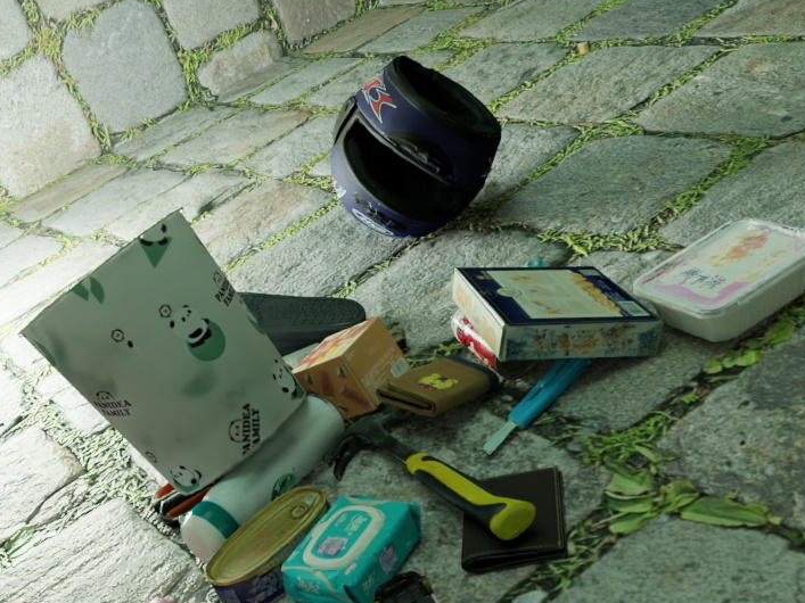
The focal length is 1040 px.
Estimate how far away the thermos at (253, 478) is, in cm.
114.2
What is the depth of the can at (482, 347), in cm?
122.7
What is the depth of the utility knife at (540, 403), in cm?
112.1
